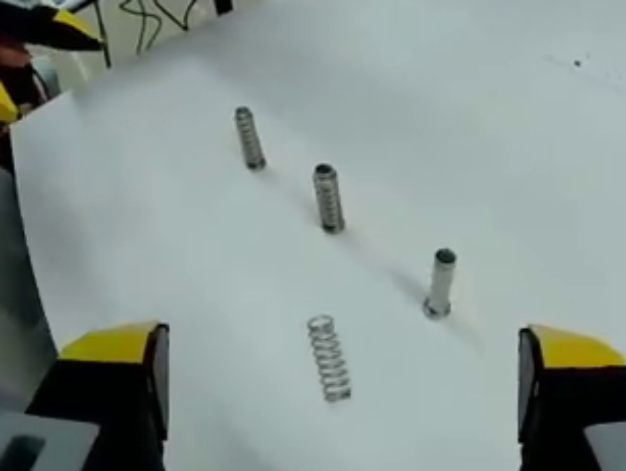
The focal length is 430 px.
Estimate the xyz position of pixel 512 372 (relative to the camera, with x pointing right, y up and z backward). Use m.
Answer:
(0.114, -0.085, -0.227)

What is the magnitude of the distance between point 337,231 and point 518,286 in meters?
0.133

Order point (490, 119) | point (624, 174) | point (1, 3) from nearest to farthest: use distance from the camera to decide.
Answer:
1. point (1, 3)
2. point (624, 174)
3. point (490, 119)

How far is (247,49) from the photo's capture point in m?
0.519

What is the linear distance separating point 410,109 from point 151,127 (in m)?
0.273

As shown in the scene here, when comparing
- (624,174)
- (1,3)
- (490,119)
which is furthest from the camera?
(490,119)

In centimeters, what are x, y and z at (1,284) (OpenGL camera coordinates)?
(-29.5, -6.4, -33.4)

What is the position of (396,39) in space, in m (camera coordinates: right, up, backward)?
(0.104, 0.241, -0.490)

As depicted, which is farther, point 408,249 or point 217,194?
point 217,194

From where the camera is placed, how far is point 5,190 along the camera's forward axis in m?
0.406

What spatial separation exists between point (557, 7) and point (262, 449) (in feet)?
2.223

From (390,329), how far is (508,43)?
398 millimetres

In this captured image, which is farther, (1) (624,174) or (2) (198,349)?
(1) (624,174)

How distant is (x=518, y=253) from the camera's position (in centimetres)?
27.6

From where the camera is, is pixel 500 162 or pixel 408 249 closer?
pixel 408 249

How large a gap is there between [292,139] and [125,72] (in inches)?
12.38

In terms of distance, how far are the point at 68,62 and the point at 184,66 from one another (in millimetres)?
2432

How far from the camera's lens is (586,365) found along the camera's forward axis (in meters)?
0.070

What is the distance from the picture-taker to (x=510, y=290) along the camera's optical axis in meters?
0.261

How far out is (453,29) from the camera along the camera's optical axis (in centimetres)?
49.2

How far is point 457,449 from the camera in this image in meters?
0.206

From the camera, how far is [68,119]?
476 millimetres

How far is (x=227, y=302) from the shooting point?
28.8 cm
